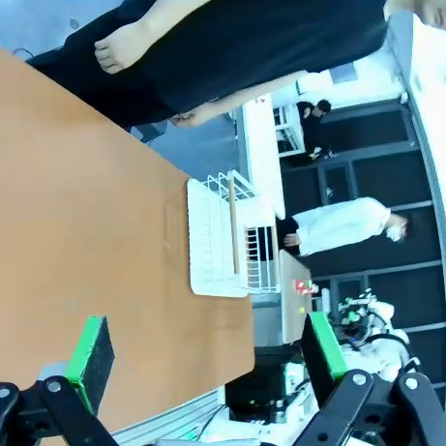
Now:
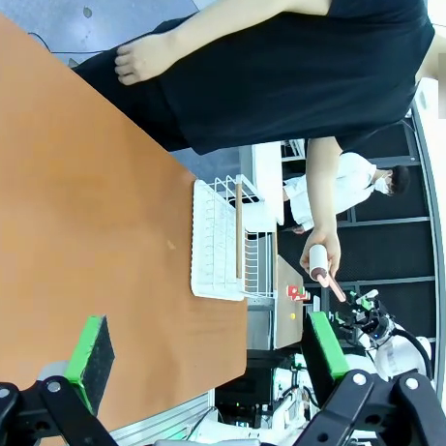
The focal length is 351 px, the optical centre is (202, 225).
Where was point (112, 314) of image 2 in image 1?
[113, 315]
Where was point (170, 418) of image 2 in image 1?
[182, 417]
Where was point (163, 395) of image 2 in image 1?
[168, 393]
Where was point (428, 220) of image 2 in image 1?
[431, 204]
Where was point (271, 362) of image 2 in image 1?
[282, 357]
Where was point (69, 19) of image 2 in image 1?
[56, 33]
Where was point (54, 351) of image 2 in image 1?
[54, 354]
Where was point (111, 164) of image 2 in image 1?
[100, 170]
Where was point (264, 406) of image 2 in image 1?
[279, 402]
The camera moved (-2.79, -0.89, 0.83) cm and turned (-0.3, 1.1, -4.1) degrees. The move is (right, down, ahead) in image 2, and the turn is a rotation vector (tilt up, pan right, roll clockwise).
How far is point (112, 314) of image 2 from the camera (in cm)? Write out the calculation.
In image 1: (113, 315)
Lens distortion: too large to triangulate
Depth ≈ 56.4 cm
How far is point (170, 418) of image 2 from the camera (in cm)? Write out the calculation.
In image 1: (182, 417)
Lens distortion: too large to triangulate
Depth ≈ 86.4 cm
